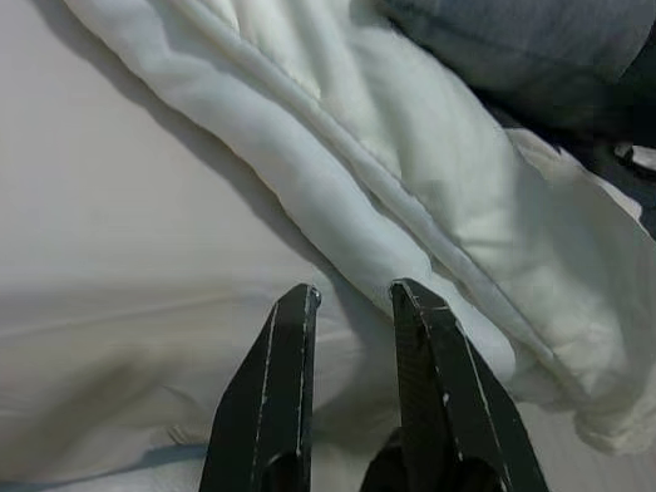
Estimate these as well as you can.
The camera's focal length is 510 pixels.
I need to know: is point (x=516, y=19) nearer the camera than point (x=523, y=170) is?
Answer: yes
I need to know if point (x=212, y=92) is closer than 0.1 m to the camera.
Answer: no
Along the viewing direction, how far away is point (x=453, y=269)?
Answer: 0.217 m
Let me check the distance from point (x=163, y=85) to point (x=100, y=87).
Answer: 0.025 m
Compute the norm of the vector from point (x=516, y=19) to point (x=453, y=269).
Answer: 0.104 m
